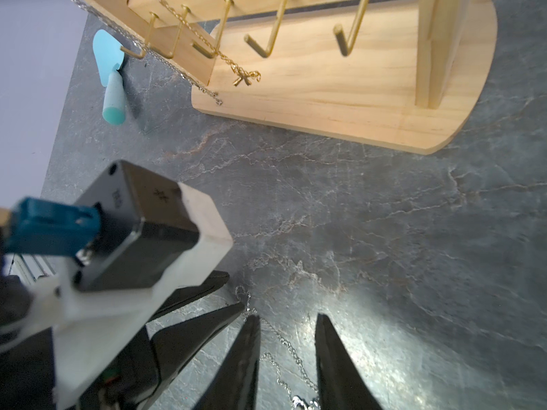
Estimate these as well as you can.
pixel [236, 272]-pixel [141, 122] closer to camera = pixel [236, 272]
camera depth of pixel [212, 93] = 231 millimeters
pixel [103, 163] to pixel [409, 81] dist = 429 millimeters
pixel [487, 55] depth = 116 millimeters
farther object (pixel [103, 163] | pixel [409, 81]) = pixel [103, 163]
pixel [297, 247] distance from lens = 178 millimeters
